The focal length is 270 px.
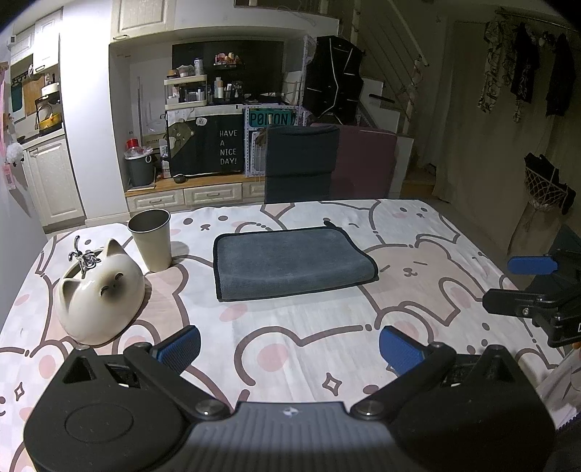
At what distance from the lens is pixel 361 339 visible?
408 millimetres

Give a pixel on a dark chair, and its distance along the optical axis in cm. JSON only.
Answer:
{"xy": [300, 163], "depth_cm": 127.6}

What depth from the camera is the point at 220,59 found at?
1545 mm

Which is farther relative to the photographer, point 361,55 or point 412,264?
point 361,55

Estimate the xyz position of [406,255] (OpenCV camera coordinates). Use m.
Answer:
(0.270, -0.022, 0.590)

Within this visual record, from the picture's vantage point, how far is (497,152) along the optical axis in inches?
74.04

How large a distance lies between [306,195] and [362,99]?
1201mm

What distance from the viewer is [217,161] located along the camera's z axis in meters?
2.039

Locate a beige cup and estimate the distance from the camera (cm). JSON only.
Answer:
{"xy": [151, 240], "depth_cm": 43.4}

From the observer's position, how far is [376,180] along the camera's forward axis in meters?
2.188

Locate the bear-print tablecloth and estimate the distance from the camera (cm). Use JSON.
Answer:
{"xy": [418, 261], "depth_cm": 57.4}

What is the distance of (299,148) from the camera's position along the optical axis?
1218mm

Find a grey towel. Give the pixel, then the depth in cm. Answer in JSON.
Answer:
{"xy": [291, 263], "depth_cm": 52.3}

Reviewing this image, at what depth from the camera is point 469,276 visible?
54.4cm

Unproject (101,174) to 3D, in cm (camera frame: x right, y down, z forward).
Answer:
(-149.8, -71.9, 169.6)

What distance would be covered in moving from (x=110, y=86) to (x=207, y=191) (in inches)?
47.19

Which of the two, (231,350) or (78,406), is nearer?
(78,406)

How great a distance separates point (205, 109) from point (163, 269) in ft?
5.787

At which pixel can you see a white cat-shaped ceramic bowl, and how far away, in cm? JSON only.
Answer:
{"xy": [100, 291], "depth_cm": 32.6}

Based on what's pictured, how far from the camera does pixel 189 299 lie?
44.4cm

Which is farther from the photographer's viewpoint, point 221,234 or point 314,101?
point 314,101

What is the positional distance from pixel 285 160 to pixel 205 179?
108.8 cm
